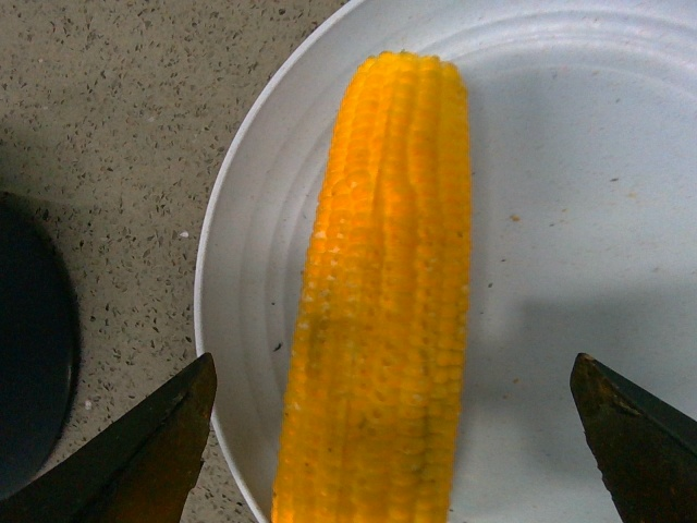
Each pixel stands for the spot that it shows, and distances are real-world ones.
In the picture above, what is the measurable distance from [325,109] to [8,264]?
135 millimetres

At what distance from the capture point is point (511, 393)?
0.454ft

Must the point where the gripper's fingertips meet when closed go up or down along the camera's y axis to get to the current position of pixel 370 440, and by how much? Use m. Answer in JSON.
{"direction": "down", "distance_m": 0.020}

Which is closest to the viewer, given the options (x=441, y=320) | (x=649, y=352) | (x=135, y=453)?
(x=135, y=453)

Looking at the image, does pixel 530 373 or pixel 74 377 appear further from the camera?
pixel 74 377

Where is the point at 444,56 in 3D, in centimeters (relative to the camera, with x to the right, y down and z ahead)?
(3.1, -6.8, 14.0)

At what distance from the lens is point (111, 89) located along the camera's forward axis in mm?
183

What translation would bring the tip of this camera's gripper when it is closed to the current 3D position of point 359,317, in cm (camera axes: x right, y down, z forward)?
(-0.5, -1.0, 0.8)

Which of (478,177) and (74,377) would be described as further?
(74,377)

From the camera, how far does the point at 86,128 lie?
0.185 m

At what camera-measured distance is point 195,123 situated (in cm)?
17.3

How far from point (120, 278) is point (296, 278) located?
0.081 meters

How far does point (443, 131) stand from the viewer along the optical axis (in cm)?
11.6

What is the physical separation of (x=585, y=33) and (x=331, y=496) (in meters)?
0.153

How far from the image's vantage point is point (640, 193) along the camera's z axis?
13.2 centimetres

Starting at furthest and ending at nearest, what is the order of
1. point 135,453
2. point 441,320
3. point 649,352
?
point 649,352, point 441,320, point 135,453

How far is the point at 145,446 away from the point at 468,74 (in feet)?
0.452

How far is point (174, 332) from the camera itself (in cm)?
17.3

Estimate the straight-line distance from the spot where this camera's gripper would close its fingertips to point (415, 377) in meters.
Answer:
0.012

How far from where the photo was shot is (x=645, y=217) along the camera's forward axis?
13.2 cm

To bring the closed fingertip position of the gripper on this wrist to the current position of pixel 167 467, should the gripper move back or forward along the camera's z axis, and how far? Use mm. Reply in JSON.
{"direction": "back", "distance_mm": 21}

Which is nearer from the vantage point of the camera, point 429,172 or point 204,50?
point 429,172

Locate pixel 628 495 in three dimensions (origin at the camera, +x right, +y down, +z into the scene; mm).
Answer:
(54, 44, 83)

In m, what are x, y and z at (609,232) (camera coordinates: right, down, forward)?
(0.081, -0.011, 0.134)

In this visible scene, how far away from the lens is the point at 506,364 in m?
0.139

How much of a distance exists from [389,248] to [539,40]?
8.8 cm

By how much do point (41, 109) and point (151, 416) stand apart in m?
0.181
